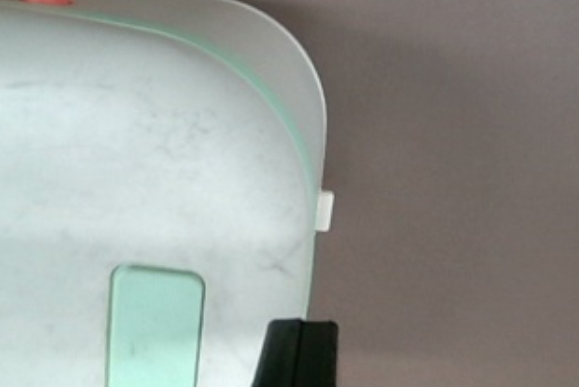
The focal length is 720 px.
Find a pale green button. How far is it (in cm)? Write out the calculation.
Location: (154, 328)
Edges: (109, 334), (198, 342)
Span in pixels = √((198 − 109)² + (342 − 334)²) = 89 px
Physical span ≈ 2.5 cm
Distance from the camera = focal length × physical span / span in pixels = 720 × 2.5 / 89 = 20.2 cm
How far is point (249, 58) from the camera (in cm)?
23.6
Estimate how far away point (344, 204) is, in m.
0.386
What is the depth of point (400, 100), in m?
0.372
